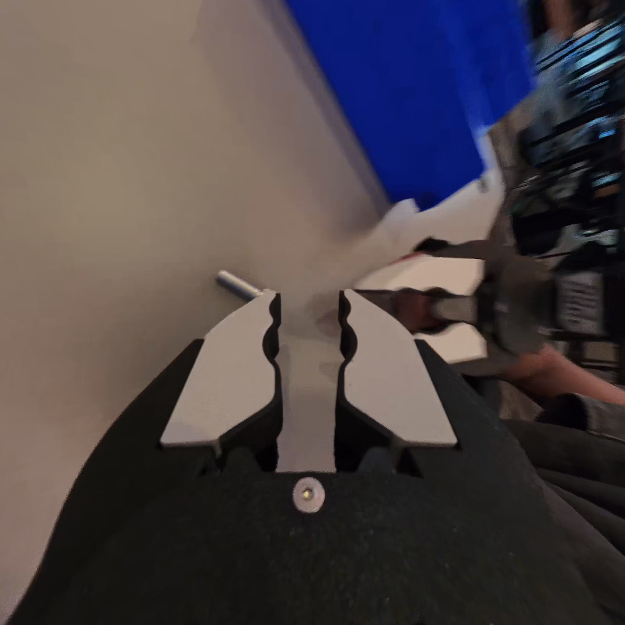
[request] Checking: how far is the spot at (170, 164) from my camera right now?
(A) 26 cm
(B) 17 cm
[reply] (B) 17 cm
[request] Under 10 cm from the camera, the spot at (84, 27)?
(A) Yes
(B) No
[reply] (B) No
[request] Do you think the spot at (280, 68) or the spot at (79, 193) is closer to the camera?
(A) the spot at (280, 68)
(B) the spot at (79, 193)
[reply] (B) the spot at (79, 193)
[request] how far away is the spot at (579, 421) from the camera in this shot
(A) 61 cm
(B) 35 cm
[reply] (B) 35 cm
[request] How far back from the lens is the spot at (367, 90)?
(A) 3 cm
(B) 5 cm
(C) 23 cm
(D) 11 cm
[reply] (C) 23 cm
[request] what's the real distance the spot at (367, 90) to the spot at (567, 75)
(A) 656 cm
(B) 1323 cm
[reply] (A) 656 cm
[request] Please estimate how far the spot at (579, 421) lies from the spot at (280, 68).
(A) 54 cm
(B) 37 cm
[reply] (A) 54 cm
